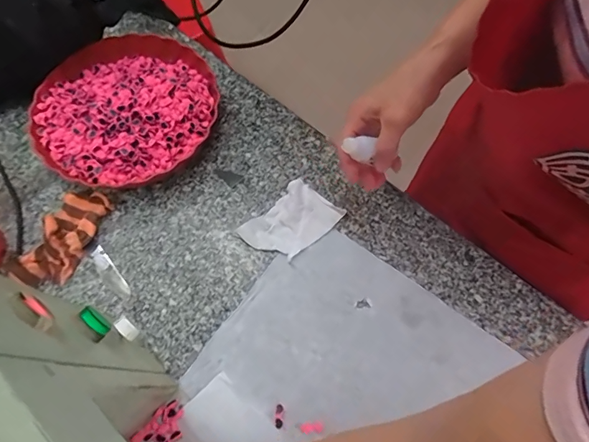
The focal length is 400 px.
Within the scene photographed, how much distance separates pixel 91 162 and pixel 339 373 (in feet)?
1.325

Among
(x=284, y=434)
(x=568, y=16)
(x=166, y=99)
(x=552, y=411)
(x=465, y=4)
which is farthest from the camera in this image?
(x=166, y=99)

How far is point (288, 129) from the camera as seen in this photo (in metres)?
0.579

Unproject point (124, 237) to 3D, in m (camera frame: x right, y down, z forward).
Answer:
(-0.218, 0.021, 0.518)

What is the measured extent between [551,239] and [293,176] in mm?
307

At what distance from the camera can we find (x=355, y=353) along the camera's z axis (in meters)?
0.457

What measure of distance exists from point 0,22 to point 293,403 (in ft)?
2.044

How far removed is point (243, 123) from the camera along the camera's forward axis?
0.584 metres

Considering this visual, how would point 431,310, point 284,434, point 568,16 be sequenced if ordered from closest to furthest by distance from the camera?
point 568,16 → point 284,434 → point 431,310

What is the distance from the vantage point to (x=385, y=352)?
17.90 inches

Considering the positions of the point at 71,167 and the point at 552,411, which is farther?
the point at 71,167

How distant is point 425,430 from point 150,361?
1.065 feet

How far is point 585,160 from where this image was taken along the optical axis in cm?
25.1

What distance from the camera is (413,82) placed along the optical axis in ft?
1.216

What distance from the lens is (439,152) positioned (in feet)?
1.838

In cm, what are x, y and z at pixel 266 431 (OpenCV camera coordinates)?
(-2.9, 22.0, 42.1)

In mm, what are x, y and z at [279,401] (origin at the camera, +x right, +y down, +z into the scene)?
(-16, 196, 437)

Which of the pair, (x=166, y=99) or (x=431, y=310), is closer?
(x=431, y=310)

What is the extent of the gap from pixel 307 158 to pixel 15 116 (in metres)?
0.432

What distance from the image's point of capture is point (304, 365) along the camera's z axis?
1.494 ft

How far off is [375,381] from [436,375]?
71mm

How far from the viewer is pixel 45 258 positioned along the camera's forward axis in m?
0.489

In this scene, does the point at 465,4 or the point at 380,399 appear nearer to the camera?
the point at 465,4
